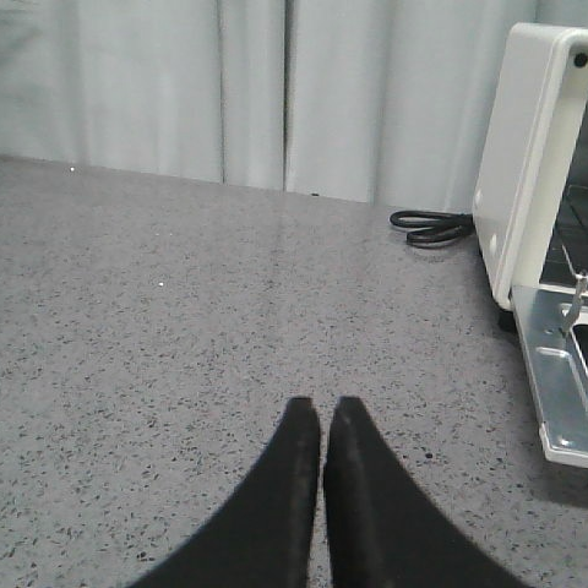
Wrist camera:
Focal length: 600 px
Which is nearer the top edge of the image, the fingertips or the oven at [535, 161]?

the oven at [535, 161]

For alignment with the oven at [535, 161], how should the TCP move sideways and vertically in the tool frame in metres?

right: 0.130; up: 0.005

